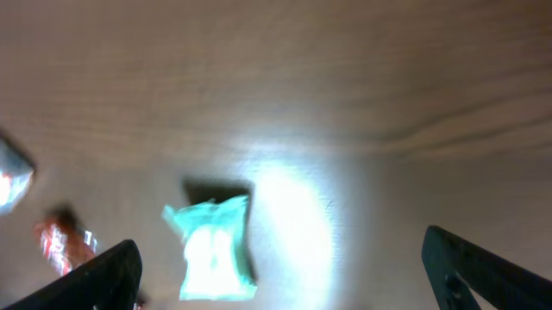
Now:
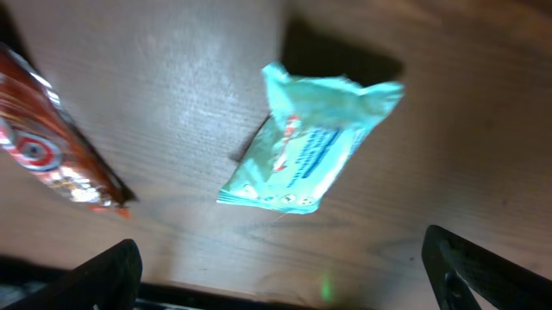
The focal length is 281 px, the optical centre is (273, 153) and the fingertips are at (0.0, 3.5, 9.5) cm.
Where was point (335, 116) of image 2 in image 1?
[209, 223]
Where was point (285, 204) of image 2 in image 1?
[221, 293]
